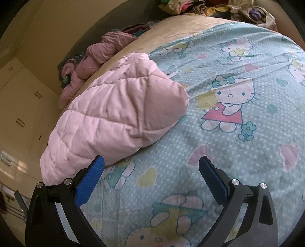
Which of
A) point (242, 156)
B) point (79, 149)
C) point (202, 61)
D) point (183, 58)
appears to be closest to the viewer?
point (242, 156)

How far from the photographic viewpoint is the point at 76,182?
6.2 cm

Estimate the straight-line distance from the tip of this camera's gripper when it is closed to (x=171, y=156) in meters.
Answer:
0.03

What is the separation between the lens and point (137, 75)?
0.16 metres

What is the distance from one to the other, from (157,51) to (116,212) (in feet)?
1.39

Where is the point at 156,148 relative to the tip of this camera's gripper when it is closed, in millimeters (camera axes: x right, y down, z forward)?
(6, -3, 37)

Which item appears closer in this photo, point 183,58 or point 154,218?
point 154,218

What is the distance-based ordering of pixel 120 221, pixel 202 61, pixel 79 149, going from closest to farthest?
pixel 120 221, pixel 79 149, pixel 202 61

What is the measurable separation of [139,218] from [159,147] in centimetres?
10.7

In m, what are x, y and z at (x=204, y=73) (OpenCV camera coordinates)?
(0.100, -0.097, 0.189)

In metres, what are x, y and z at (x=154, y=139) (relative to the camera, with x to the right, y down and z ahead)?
(0.003, 0.019, 0.150)

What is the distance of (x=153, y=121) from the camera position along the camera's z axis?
0.14 meters

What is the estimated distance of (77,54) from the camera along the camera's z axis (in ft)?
4.13

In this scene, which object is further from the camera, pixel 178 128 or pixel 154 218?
pixel 178 128

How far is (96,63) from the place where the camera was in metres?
1.05

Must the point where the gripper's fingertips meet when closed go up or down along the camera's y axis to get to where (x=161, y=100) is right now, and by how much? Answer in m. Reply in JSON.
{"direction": "up", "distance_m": 0.063}

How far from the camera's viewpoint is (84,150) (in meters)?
0.16

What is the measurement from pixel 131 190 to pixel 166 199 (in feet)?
0.19

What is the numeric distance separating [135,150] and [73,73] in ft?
5.00

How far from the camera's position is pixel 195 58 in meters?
0.23

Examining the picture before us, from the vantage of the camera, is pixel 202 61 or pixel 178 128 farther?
pixel 202 61

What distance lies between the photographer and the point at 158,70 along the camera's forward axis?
0.498 ft

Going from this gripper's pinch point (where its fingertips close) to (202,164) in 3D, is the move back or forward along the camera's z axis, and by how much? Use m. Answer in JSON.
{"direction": "back", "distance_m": 0.033}

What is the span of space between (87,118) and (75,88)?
1368 millimetres

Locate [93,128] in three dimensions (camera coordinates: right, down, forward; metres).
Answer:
(-0.085, 0.005, 0.158)

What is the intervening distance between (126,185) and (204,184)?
0.374 feet

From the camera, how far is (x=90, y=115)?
0.590 ft
